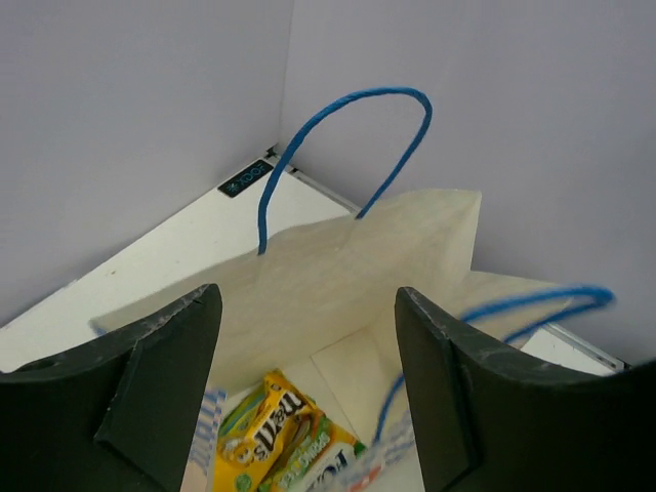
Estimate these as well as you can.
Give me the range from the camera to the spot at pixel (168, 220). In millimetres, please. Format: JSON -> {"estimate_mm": 598}
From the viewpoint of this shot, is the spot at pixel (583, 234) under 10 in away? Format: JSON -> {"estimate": false}
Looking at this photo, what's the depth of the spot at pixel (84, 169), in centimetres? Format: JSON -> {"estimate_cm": 44}
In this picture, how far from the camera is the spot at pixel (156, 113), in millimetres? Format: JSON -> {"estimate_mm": 485}
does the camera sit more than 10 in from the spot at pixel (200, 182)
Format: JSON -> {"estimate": true}
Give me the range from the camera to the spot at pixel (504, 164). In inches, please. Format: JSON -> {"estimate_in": 21}
